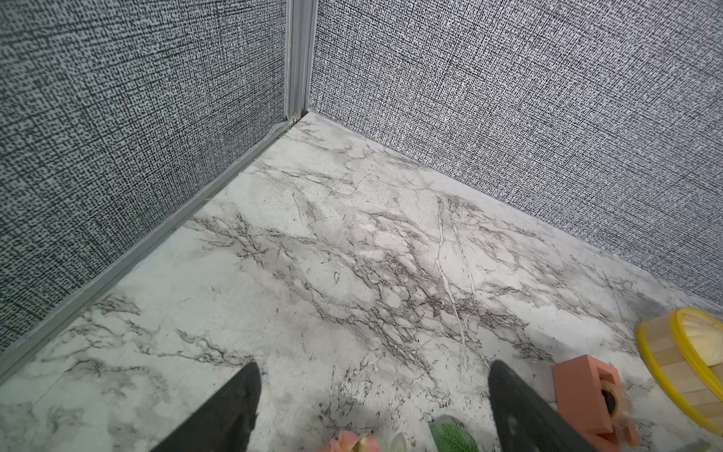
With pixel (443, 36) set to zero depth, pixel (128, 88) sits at -18.9 centimetres.
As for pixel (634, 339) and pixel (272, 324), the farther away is pixel (634, 339).
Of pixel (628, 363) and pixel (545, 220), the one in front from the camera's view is pixel (628, 363).
